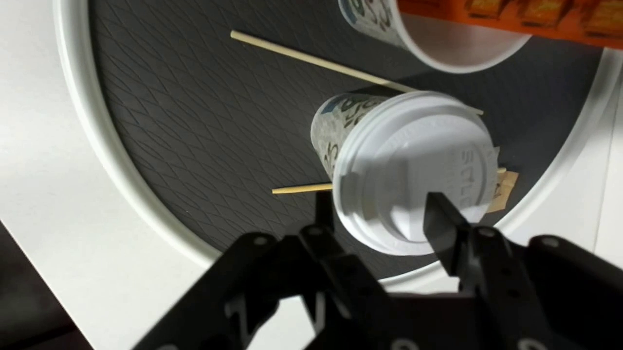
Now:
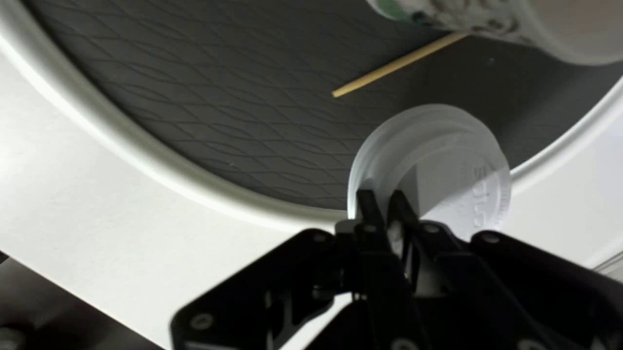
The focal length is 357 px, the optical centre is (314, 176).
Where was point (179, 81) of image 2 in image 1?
[174, 151]
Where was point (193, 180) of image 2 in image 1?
[156, 214]
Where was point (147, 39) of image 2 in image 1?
[165, 121]
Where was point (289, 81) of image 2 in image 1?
[246, 174]
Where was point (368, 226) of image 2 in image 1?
on the gripper
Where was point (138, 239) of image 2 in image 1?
[98, 237]
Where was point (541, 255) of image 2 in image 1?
on the gripper
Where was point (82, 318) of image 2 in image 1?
out of view
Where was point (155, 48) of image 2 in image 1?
[168, 128]
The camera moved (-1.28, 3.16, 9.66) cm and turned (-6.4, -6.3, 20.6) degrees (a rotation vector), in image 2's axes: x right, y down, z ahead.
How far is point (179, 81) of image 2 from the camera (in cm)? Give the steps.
Same point in image 1: (174, 151)
Lens distortion: small
Without the rotation = (174, 151) rotated by (6.4, 6.3, -20.6) degrees = (209, 156)
Parallax in y = 156 - 81 = 75 px
Pixels from centre = 156 - 176 = -20 px
Depth = (focal length * move down - pixels from centre * move ahead) / parallax = (357 * 3.16 - (-20) * 9.66) / 75 = (1128.12 - (-193.2)) / 75 = 1321.32 / 75 = 17.6 cm
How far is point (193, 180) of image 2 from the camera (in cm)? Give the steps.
Same point in image 1: (156, 214)
Lens distortion: small
Without the rotation = (156, 214) rotated by (6.4, 6.3, -20.6) degrees = (217, 218)
Parallax in y = 218 - 180 = 38 px
Pixels from centre = 218 - 176 = 42 px
Depth = (focal length * move down - pixels from centre * move ahead) / parallax = (357 * 3.16 - 42 * 9.66) / 38 = (1128.12 - 405.72) / 38 = 722.4 / 38 = 19.0 cm
